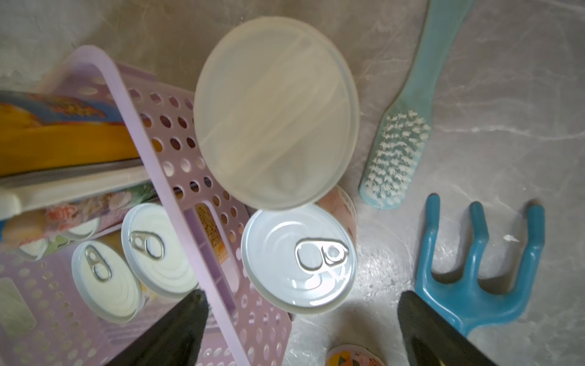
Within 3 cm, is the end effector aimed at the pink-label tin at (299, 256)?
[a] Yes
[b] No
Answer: a
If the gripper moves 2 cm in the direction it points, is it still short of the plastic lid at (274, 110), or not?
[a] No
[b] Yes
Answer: b
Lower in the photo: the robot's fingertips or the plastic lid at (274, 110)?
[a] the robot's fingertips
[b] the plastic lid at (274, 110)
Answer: a
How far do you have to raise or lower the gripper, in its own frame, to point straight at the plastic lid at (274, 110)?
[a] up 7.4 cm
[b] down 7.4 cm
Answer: a
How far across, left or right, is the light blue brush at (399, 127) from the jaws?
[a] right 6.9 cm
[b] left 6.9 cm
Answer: a
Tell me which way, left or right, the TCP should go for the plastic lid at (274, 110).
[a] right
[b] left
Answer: b
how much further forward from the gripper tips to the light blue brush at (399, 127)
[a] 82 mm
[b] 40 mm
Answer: a
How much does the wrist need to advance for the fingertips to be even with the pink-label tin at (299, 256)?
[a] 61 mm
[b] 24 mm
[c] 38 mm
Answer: c
